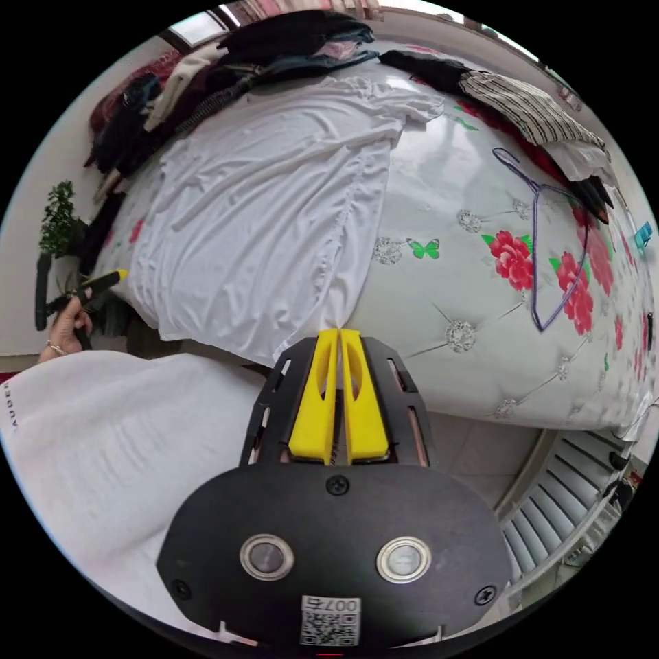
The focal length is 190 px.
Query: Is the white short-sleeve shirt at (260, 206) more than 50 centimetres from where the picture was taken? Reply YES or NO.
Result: NO
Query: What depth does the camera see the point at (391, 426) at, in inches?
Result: 2.5
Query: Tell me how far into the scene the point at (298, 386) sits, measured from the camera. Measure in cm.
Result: 8.0
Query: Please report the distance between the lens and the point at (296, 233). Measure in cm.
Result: 18.9
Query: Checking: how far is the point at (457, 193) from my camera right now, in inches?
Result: 6.3
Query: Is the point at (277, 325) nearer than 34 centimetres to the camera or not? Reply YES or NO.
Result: YES
